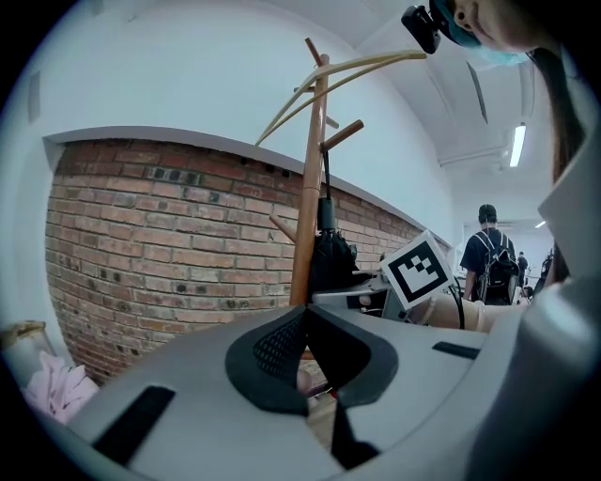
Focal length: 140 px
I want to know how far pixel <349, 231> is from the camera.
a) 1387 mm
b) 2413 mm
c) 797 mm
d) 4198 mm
c
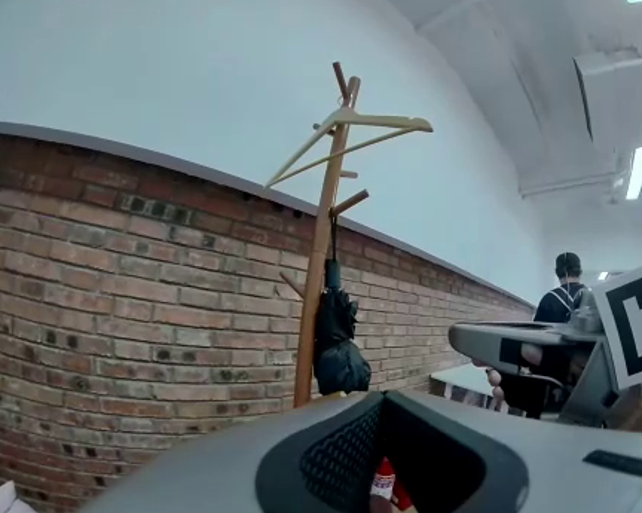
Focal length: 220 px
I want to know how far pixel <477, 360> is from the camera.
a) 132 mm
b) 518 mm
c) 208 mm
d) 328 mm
a
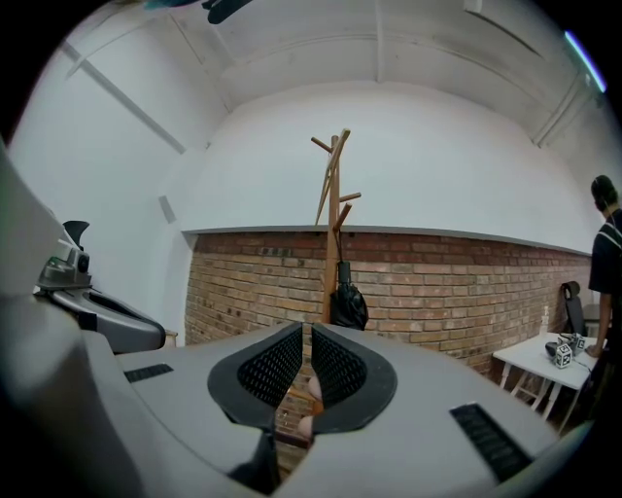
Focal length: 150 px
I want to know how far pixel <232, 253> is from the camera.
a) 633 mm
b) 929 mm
b
